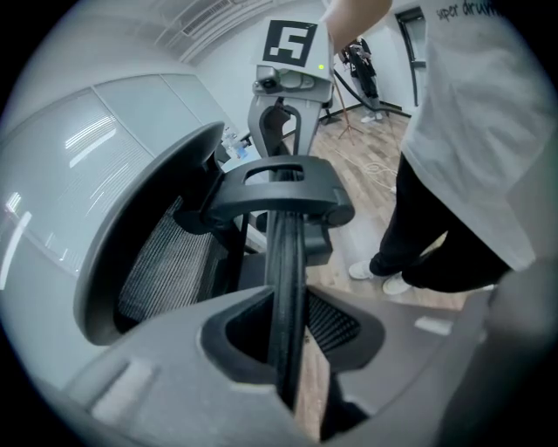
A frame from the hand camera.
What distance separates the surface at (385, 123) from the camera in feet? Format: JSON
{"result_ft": 5.4}

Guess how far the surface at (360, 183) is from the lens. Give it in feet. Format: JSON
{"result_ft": 4.2}

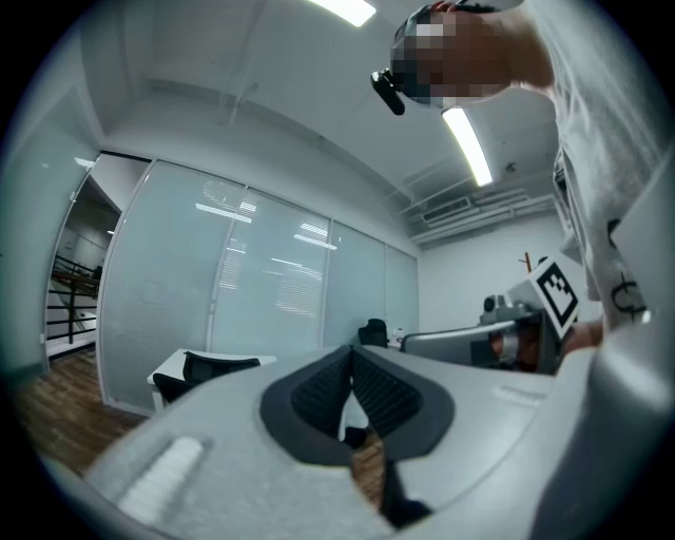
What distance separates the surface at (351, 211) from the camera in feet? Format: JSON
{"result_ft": 8.3}

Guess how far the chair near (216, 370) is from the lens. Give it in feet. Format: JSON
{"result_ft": 1.7}

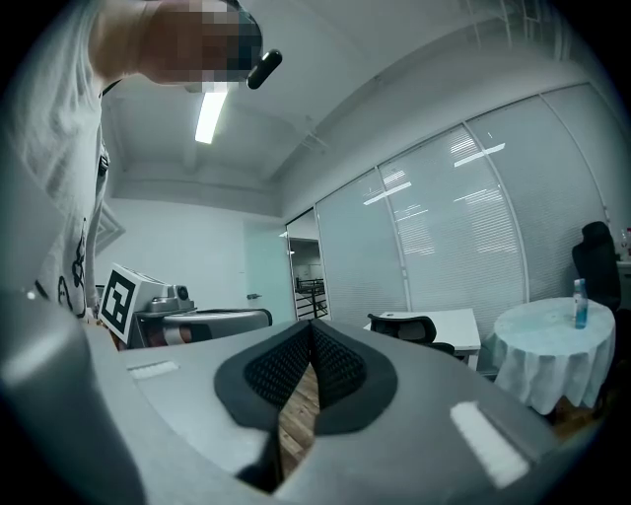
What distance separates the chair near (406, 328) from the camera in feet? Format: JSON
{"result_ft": 2.1}

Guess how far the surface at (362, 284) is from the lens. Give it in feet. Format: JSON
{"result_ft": 6.2}

